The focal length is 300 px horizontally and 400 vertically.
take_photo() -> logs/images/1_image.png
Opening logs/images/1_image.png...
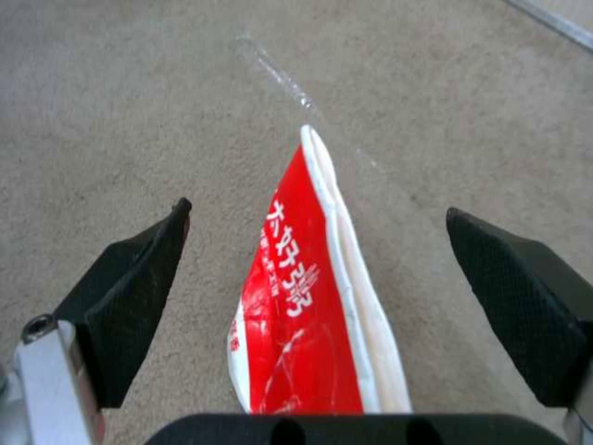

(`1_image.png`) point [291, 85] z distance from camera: 345 millimetres.
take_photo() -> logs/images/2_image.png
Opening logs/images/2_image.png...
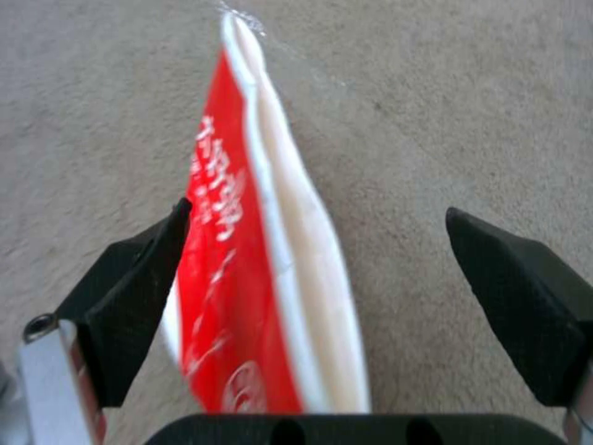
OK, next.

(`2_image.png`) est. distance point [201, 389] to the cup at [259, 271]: 45 millimetres.
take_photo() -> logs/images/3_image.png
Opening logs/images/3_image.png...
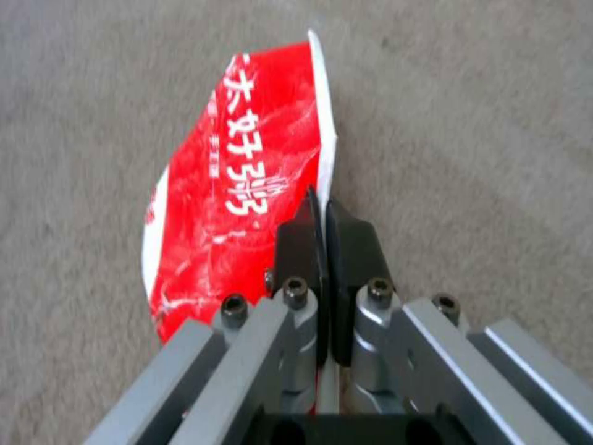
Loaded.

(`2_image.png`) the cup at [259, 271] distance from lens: 126 millimetres.
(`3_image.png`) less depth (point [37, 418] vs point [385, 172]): Point [37, 418].
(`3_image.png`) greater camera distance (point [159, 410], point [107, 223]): Point [107, 223].
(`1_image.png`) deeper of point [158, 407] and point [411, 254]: Point [411, 254].
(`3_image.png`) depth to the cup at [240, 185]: 151 millimetres.
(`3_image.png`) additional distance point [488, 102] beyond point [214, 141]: 46 millimetres.
